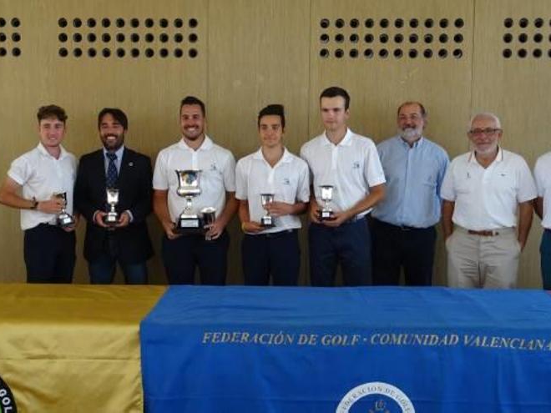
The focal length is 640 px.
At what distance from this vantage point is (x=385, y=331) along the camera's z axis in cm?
225

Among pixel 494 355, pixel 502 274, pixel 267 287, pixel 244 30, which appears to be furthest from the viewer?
pixel 244 30

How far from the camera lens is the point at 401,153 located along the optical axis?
4.26 meters

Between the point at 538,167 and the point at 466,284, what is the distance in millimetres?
813

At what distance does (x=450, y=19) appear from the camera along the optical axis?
4.76 m

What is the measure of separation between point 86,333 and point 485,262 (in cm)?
248

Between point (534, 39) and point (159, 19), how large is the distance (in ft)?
9.09

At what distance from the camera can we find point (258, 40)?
4.74 m

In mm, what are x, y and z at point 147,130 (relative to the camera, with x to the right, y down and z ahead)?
(-977, -579, 4844)

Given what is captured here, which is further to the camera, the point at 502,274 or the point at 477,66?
the point at 477,66

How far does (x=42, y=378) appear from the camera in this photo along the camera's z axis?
2.24 metres

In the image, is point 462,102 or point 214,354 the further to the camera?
point 462,102

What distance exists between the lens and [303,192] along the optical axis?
396 cm

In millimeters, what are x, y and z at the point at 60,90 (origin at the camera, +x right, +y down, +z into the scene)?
(-1633, -882, 4803)

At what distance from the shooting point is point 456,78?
4791mm

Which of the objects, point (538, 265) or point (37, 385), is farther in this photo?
point (538, 265)

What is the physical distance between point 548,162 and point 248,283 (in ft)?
6.33

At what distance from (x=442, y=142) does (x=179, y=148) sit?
2016mm

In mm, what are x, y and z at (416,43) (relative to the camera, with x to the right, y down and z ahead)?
(1040, -1205, 4783)

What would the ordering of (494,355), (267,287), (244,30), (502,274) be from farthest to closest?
(244,30) → (502,274) → (267,287) → (494,355)

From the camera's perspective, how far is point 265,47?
475 cm

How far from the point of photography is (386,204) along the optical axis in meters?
4.24

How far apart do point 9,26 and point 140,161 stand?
1668mm
